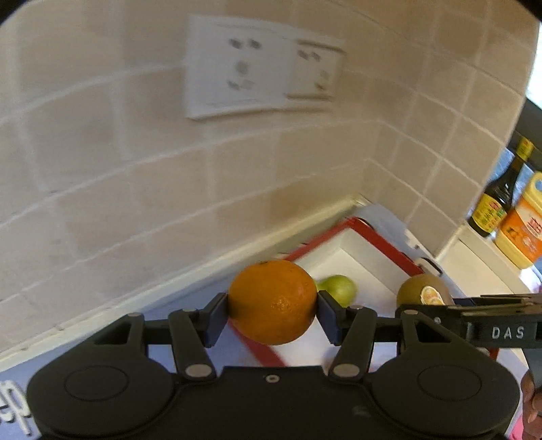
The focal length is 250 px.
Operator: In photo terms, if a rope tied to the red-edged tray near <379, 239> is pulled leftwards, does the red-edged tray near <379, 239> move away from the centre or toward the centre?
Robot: toward the centre
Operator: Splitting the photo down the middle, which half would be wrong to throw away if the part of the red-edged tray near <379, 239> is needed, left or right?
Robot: right
